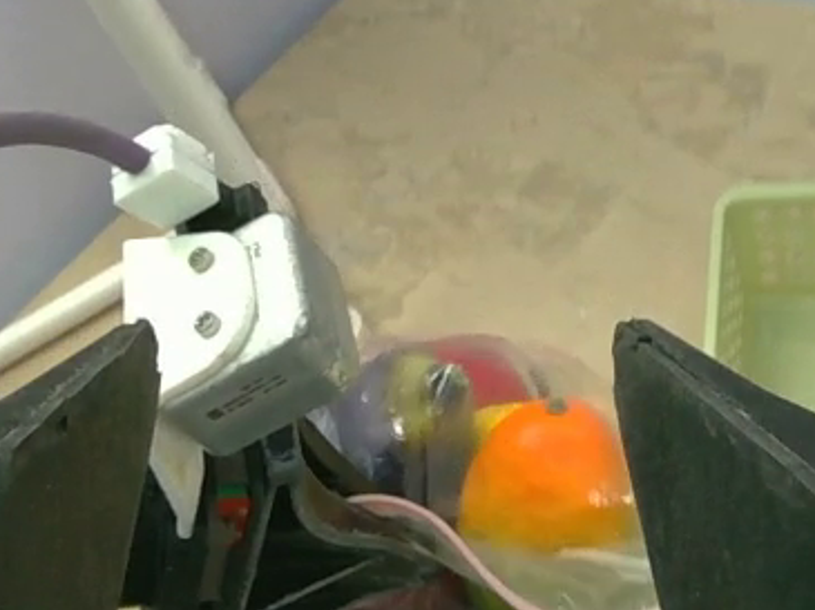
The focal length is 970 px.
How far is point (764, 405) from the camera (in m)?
0.108
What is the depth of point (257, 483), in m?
0.245
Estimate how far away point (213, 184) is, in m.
0.230
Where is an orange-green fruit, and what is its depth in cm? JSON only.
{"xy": [548, 501], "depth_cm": 31.4}
